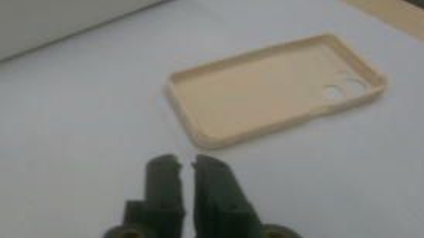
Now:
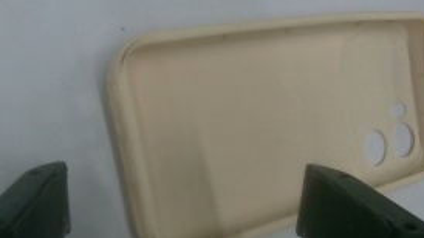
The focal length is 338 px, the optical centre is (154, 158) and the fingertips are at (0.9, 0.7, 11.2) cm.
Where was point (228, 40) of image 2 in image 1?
[220, 67]
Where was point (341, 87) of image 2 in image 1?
[295, 77]
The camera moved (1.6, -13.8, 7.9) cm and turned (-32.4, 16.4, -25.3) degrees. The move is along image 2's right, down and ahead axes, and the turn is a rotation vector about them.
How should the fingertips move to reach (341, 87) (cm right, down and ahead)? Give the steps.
In image 1: (295, 77)
Lens distortion: small
Without the rotation = (295, 77) rotated by (32.4, -16.4, 25.3) degrees = (286, -85)
Parallax in y = -85 - 87 = -172 px
Pixels from centre = -85 - 158 = -243 px
Depth = (focal length * move down - pixels from centre * move ahead) / parallax = (338 * (-13.8) - (-243) * 7.9) / (-172) = (-4664.4 - (-1919.7)) / (-172) = -2744.7 / (-172) = 16.0 cm
Right of the camera = (x - centre x) * depth / focal length = (341 - 154) * 16.0 / 338 = 8.9 cm
Down from the camera = (y - centre y) * depth / focal length = (87 - 158) * 16.0 / 338 = -3.4 cm
From the fingertips = (right, down, depth) - fingertips = (8.9, -3.4, 16.0) - (0.9, 0.7, 11.2) = (8.0, -4.1, 4.8) cm
If I closed now, would that point be between the fingertips? no
